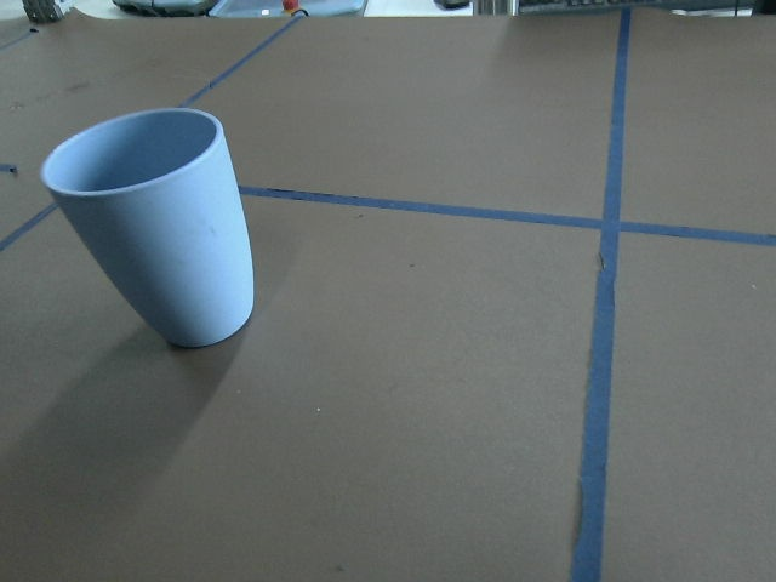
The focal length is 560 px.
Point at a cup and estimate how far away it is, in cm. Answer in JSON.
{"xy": [117, 203], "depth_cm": 22.4}
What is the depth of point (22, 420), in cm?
27.7
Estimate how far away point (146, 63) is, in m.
0.666
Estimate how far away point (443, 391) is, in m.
0.265
